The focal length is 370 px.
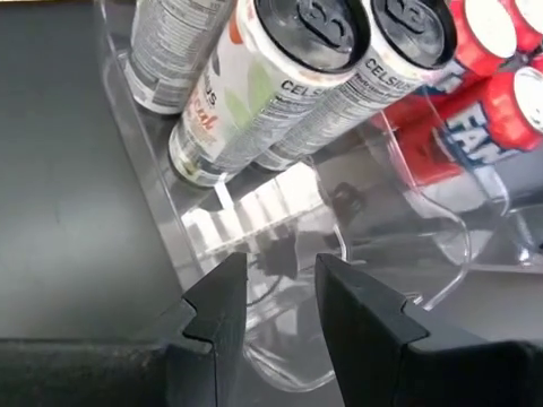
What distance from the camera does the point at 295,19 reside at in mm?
151

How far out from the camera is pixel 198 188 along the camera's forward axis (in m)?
0.279

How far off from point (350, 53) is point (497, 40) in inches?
6.94

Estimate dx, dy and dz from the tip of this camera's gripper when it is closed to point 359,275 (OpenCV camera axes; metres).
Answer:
(0.018, -0.003, -0.021)

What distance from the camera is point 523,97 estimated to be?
25.8cm

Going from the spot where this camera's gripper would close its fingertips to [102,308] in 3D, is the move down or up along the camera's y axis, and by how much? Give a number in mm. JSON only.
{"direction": "down", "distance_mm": 48}

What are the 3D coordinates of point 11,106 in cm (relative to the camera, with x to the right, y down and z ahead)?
(-17.4, -6.5, 23.2)

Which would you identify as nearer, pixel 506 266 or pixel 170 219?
pixel 170 219

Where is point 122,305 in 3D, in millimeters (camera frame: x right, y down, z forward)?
(-100, 69, 237)

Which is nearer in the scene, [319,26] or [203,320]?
[203,320]

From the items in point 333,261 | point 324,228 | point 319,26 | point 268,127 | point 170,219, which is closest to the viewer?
point 333,261

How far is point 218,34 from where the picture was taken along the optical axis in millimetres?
194

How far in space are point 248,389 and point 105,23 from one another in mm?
295

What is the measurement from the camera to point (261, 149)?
219 millimetres

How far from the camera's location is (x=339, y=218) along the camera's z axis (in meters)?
0.334

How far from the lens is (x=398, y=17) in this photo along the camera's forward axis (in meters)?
0.181

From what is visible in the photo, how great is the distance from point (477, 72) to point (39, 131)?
315mm

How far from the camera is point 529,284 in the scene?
43.8 cm

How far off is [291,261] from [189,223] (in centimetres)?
9.0

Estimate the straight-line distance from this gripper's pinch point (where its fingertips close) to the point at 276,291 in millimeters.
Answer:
188

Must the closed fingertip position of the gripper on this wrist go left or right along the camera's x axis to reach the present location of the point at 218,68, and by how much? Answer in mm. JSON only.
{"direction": "left", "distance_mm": 28}

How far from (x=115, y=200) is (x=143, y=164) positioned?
0.033 m

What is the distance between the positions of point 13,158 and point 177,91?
0.116 meters

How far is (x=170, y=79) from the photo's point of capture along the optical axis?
0.231 meters

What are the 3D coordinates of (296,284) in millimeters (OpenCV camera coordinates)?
(20, 66, 301)

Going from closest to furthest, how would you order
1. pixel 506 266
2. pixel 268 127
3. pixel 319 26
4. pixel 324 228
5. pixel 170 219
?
pixel 319 26 < pixel 268 127 < pixel 170 219 < pixel 324 228 < pixel 506 266

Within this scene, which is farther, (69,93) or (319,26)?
(69,93)
